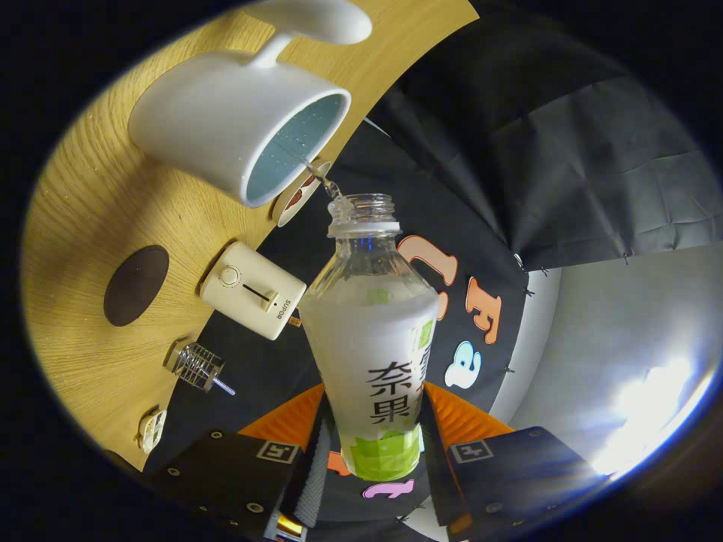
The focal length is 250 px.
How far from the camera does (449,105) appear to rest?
70.1cm

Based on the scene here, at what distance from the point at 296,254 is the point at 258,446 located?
65.3cm

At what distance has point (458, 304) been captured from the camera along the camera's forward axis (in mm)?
949

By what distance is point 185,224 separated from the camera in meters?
0.222

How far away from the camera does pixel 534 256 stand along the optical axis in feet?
4.239

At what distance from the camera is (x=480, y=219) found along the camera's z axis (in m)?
1.148

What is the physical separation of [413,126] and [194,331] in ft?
3.529

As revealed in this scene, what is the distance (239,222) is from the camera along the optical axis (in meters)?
0.372

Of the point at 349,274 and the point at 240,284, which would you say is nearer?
the point at 349,274

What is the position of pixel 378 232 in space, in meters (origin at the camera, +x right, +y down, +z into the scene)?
(0.006, -0.017, 0.091)

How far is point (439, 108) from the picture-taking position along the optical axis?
0.728m

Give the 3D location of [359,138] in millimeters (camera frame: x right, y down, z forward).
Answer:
(-18, -636, 891)

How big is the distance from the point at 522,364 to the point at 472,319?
1.377m

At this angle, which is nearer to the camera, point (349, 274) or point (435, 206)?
point (349, 274)

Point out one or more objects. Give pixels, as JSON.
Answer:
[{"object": "round wooden table", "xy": [77, 218]}]

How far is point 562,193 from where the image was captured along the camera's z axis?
0.820 m

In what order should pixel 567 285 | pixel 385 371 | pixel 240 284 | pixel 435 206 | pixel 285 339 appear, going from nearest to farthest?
pixel 385 371, pixel 240 284, pixel 285 339, pixel 435 206, pixel 567 285

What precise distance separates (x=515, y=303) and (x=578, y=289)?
68.46 inches
